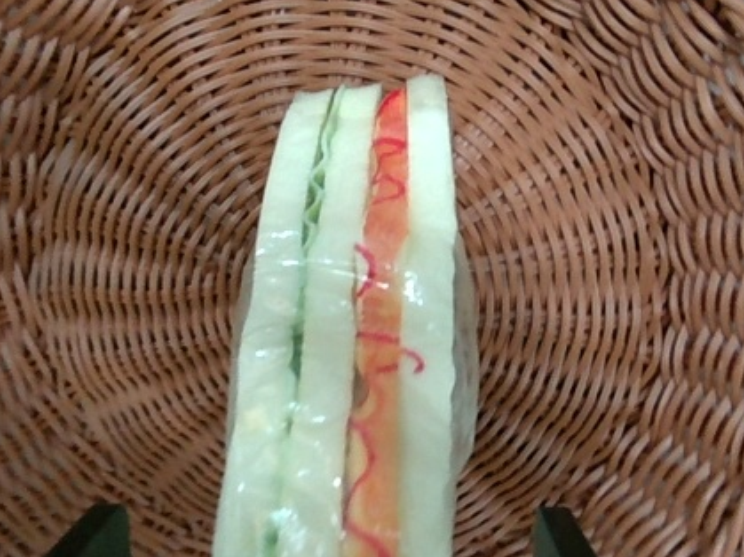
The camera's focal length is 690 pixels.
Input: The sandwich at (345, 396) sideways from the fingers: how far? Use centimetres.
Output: right 0.3 centimetres
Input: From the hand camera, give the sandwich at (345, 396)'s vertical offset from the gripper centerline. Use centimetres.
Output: up 3.2 centimetres
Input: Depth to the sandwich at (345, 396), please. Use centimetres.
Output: approx. 15.2 centimetres
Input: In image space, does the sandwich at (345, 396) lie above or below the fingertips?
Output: above
